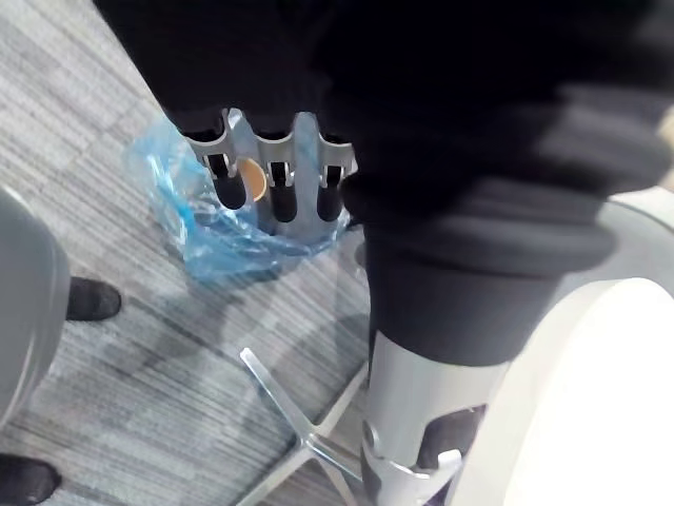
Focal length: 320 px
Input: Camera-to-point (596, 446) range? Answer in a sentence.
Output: It's about 18.3 cm away.
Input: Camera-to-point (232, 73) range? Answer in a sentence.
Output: It's about 6.7 cm away.
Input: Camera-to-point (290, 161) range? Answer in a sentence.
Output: It's about 14.8 cm away.
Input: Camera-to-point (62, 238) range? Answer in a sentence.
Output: It's about 50.1 cm away.
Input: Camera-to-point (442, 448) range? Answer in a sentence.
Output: It's about 9.6 cm away.
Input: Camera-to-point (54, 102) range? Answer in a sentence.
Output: It's about 50.7 cm away.
